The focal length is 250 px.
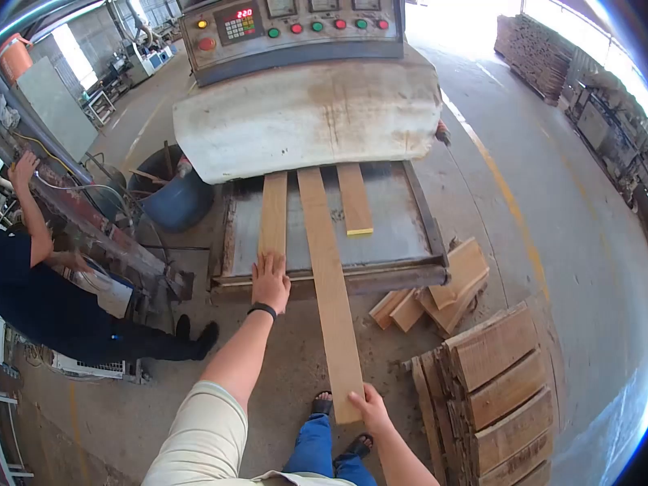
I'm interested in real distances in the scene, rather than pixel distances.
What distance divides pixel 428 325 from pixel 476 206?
3.411ft

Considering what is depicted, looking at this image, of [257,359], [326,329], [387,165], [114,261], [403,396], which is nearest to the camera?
[257,359]

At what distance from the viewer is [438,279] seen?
655 millimetres

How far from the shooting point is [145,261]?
1.180 meters

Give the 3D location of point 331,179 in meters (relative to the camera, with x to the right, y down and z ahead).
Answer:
(0.027, -0.207, 0.798)

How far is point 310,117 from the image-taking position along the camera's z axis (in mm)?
582

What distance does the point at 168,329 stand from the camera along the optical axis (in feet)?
4.560

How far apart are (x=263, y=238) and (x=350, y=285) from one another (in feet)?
0.907

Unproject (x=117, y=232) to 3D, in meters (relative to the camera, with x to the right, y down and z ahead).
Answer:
(-1.021, -0.068, 0.925)

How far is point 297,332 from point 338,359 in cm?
87.0

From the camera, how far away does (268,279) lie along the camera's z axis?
598 mm

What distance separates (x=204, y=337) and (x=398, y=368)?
1180 millimetres

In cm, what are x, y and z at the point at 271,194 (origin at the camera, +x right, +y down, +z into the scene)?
(-16.9, -15.7, 78.2)

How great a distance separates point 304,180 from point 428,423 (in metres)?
1.328

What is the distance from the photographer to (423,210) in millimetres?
728

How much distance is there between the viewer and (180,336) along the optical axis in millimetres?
1335

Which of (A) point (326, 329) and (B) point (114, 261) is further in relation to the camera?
(B) point (114, 261)

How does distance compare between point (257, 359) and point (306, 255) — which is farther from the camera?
point (306, 255)

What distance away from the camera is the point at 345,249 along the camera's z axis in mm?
699

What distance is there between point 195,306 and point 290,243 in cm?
118.9

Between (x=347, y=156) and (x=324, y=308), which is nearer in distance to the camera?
(x=324, y=308)

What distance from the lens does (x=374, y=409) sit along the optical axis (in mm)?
450

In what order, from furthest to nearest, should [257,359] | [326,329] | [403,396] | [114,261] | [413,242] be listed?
[114,261]
[403,396]
[413,242]
[326,329]
[257,359]
